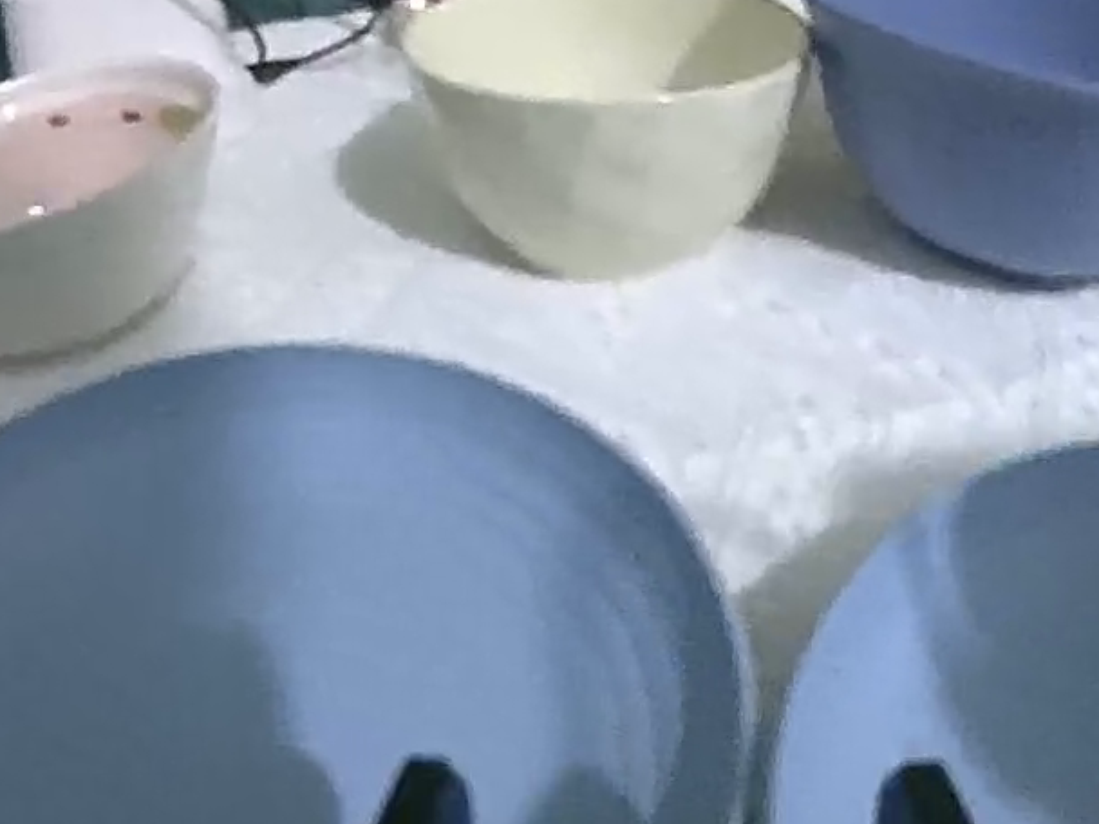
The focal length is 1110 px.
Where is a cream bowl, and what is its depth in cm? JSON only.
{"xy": [604, 112], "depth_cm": 25.9}
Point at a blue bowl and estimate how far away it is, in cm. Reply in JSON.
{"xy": [1047, 103], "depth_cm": 24.2}
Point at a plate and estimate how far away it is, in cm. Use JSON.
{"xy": [132, 665], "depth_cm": 20.4}
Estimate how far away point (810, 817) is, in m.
0.16
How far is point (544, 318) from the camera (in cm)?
30.1
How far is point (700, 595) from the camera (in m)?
0.20
